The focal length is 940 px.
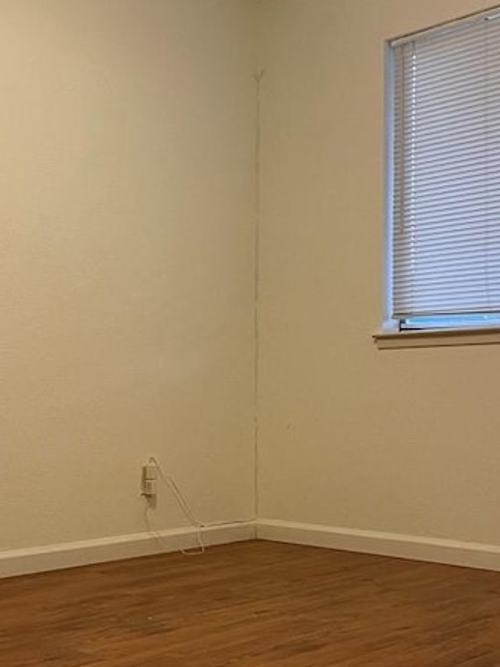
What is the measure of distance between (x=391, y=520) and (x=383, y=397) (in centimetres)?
48

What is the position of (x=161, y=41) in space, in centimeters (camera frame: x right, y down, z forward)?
(-36, -119, 389)

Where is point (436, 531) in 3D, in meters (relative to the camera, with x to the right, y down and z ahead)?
(0.70, 0.74, 3.53)

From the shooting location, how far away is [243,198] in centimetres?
422

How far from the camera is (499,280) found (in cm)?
349

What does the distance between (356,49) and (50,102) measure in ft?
4.31

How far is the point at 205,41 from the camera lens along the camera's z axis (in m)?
4.10

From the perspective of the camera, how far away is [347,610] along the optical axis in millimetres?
2650

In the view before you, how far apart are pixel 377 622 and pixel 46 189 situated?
1.93 m

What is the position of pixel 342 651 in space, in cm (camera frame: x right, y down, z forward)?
(22, 75, 219)

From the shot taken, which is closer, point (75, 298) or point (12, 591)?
point (12, 591)

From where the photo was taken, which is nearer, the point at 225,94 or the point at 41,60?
the point at 41,60

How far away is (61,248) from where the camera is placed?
3458mm

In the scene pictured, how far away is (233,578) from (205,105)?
2021 mm

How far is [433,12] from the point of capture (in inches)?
146

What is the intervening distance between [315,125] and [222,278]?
765 mm

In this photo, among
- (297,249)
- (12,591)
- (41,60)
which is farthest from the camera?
(297,249)

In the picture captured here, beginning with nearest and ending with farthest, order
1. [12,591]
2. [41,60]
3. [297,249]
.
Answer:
[12,591] < [41,60] < [297,249]

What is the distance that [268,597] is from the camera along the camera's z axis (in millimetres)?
2828

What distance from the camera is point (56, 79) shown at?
11.4ft

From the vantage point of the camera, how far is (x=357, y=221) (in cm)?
389

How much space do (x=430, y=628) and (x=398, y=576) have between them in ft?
2.51
